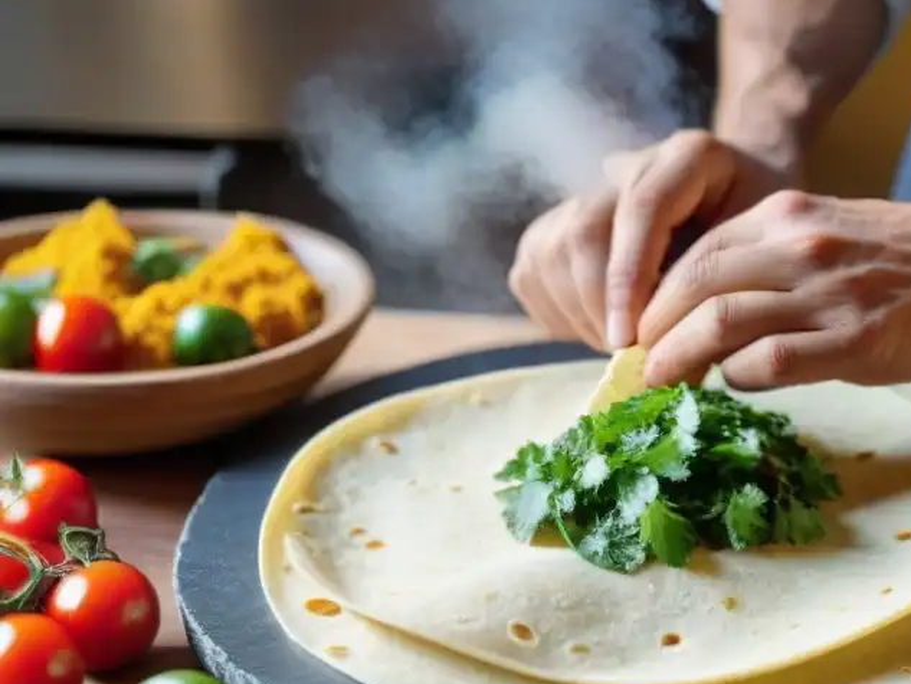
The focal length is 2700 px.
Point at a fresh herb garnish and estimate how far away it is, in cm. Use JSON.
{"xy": [668, 481], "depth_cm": 100.1}
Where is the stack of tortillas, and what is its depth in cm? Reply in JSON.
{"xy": [695, 631], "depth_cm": 95.3}
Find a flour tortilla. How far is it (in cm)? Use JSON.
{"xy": [846, 678], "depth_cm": 93.2}
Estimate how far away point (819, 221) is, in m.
1.076
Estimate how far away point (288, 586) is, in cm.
98.6
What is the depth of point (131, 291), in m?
1.155
